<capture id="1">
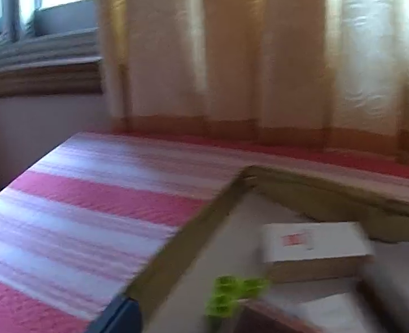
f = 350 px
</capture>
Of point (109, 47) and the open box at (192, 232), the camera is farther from point (109, 47).
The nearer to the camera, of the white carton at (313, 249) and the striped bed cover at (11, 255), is the white carton.
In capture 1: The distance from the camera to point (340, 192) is 27.6 cm.
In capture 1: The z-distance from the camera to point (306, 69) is 39.0 cm.
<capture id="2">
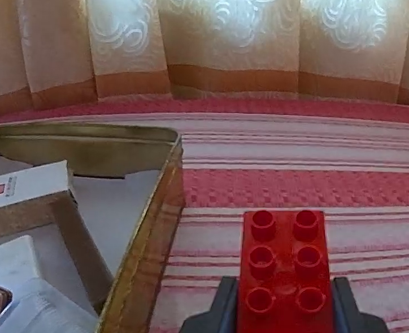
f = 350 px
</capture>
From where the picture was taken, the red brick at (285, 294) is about 10.2 cm away.
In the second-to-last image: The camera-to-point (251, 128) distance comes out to 46.0 cm.
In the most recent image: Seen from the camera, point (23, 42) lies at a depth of 36.6 cm.
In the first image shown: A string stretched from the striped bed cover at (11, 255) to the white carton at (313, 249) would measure 27.7 cm.
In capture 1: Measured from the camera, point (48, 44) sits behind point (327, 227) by 38.4 cm.
